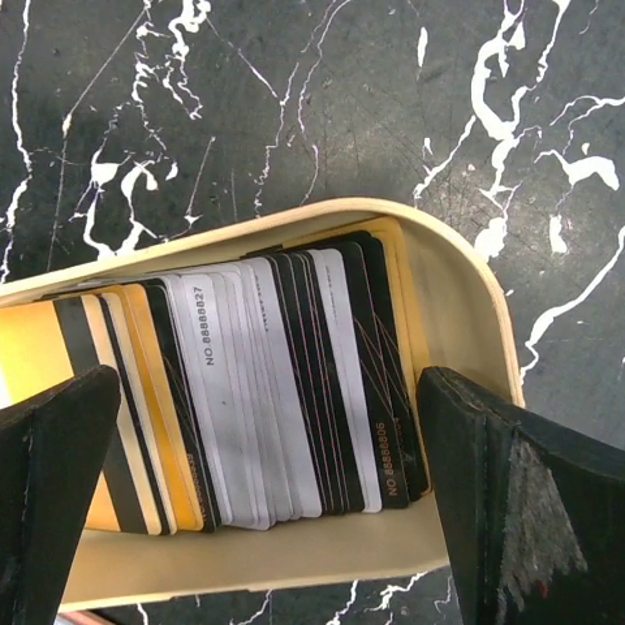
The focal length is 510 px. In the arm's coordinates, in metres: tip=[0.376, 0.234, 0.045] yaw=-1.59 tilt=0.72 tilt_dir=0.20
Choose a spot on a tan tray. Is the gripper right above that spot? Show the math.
Tan tray: pixel (119, 569)
Going straight down, the gripper lands at: (272, 368)
Gap right in the picture ~ -0.048 m
Gap up in the picture ~ -0.065 m
Picture right, in the arm's axes = (cos(yaw), sin(yaw)) = (cos(-1.59), sin(-1.59)) = (-0.019, -1.000)
Picture up, in the arm's axes = (-sin(yaw), cos(yaw)) = (1.000, -0.019)
Move = gap right * picture right + gap up * picture up = -0.048 * (-0.019, -1.000) + (-0.065) * (1.000, -0.019) = (-0.064, 0.049) m
Target = tip + move = (0.376, 0.234) + (-0.064, 0.049) = (0.312, 0.283) m
Length of the move = sqrt((-0.064)**2 + 0.049**2) = 0.081 m
Lined up (within 0.02 m)? 0.081 >= 0.02, so no
